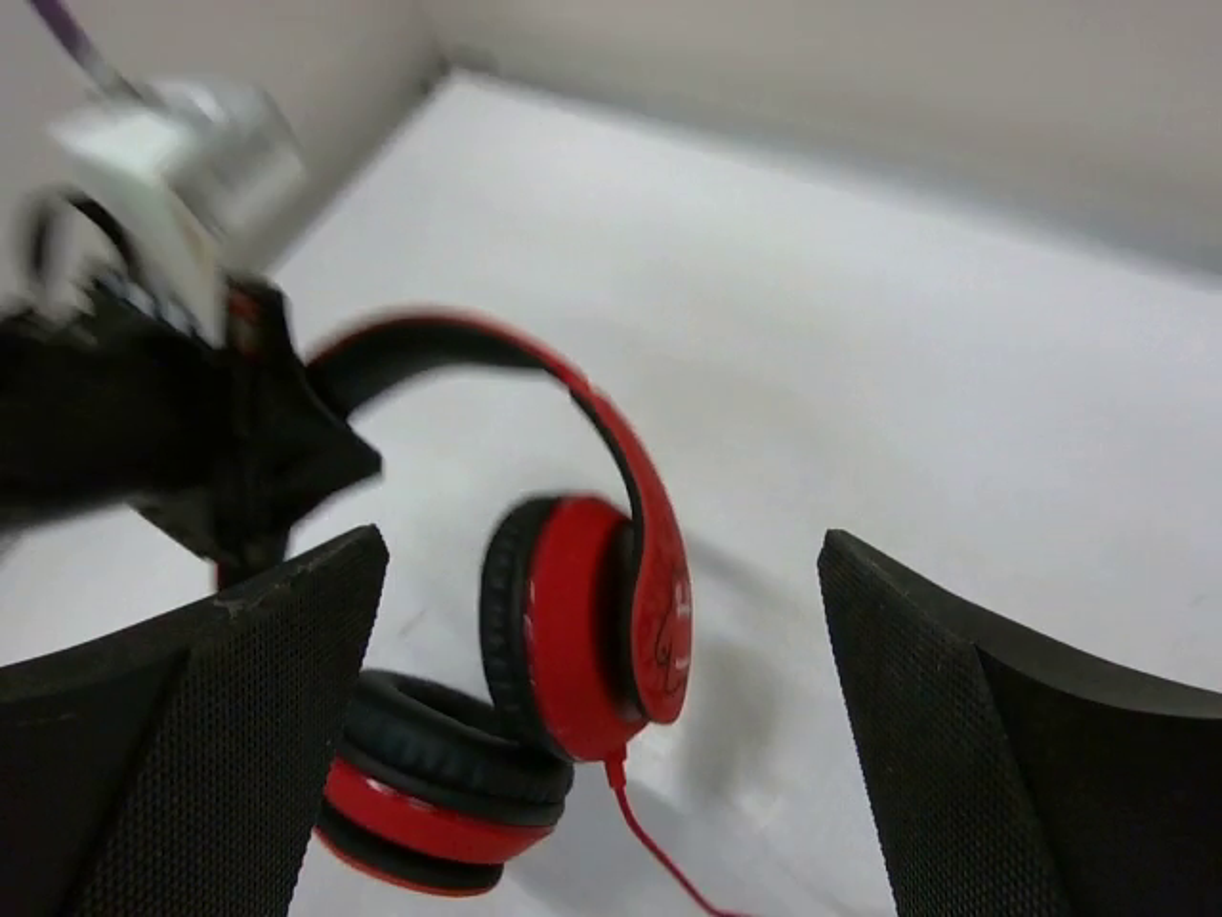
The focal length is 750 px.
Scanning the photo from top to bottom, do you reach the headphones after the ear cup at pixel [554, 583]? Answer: yes
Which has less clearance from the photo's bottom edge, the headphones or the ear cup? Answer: the headphones
